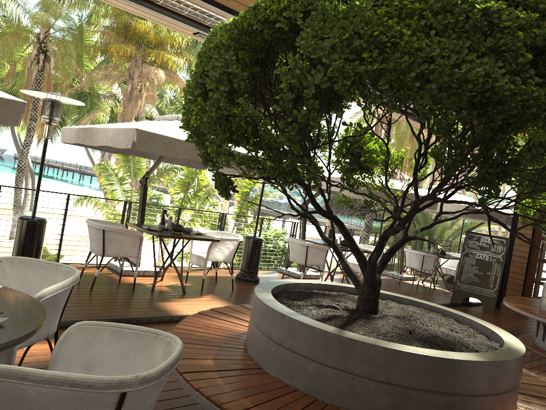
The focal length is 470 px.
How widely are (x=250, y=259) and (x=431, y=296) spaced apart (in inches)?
158

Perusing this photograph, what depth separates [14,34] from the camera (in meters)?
18.6

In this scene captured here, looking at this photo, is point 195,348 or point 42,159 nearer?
point 195,348

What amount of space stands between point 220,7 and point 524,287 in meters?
8.73

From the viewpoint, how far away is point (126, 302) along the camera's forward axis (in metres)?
5.24

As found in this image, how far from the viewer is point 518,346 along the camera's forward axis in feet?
8.67

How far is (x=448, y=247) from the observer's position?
54.3 feet

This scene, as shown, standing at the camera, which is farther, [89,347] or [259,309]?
[259,309]

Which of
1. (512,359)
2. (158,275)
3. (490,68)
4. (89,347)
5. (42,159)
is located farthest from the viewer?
(158,275)

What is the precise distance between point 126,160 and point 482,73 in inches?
497

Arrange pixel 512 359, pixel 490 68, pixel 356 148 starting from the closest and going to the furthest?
1. pixel 490 68
2. pixel 512 359
3. pixel 356 148

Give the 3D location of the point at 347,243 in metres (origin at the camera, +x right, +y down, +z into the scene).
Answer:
(0.46, 0.30, 2.93)

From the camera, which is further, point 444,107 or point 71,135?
point 71,135

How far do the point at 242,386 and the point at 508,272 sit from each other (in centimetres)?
924

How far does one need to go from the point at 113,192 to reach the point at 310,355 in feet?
38.2

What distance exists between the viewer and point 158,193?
556 inches

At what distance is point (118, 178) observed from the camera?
13.3m

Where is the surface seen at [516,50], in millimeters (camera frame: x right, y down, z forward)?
(827, -491, 1603)

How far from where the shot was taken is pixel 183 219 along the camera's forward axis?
14.4 metres

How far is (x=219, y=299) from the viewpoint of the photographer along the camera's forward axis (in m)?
6.13

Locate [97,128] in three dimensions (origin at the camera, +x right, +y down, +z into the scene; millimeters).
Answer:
(-2022, -770, 5441)

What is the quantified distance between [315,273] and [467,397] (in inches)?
275

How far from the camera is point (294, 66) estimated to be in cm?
176
